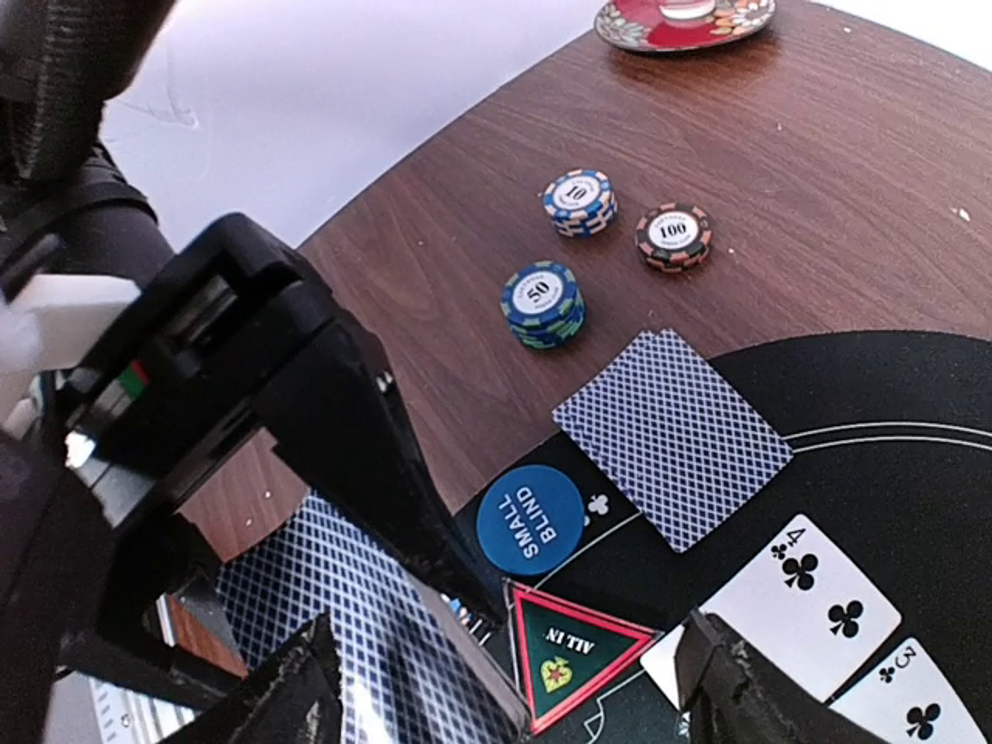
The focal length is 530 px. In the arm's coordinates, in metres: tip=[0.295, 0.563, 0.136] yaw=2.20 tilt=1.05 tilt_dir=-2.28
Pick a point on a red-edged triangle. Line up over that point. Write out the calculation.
Red-edged triangle: pixel (569, 647)
Where the gripper would land: (512, 649)
Error right in the picture ≈ -0.021 m (as if seen from straight overhead; perspective puts the point's pixel right of the landing spot)
Error up in the picture ≈ 0.007 m
Picture right, in the arm's axes = (cos(yaw), sin(yaw)) = (cos(2.20), sin(2.20)) = (-0.589, 0.808)
Picture up, in the arm's axes = (-sin(yaw), cos(yaw)) = (-0.808, -0.589)
Move = error right × picture right + error up × picture up = -0.021 × (-0.589, 0.808) + 0.007 × (-0.808, -0.589) = (0.007, -0.021) m
New position = tip + move = (0.295, 0.563) + (0.007, -0.021) = (0.302, 0.542) m
Distance to move = √(0.007² + (-0.021)²) = 0.022 m
Lined up before moving (within 0.02 m)? 0.022 ≥ 0.02, so no
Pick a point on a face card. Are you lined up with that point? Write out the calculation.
Face card: pixel (800, 603)
Where the gripper would land: (512, 649)
Error right in the picture ≈ 0.070 m
Error up in the picture ≈ 0.010 m
Picture right, in the arm's axes = (cos(yaw), sin(yaw)) = (cos(2.20), sin(2.20)) = (-0.589, 0.808)
Picture up, in the arm's axes = (-sin(yaw), cos(yaw)) = (-0.808, -0.589)
Move = error right × picture right + error up × picture up = 0.070 × (-0.589, 0.808) + 0.010 × (-0.808, -0.589) = (-0.049, 0.051) m
New position = tip + move = (0.295, 0.563) + (-0.049, 0.051) = (0.246, 0.614) m
Distance to move = √((-0.049)² + 0.051²) = 0.071 m
Lined up (within 0.02 m)? 0.071 ≥ 0.02, so no
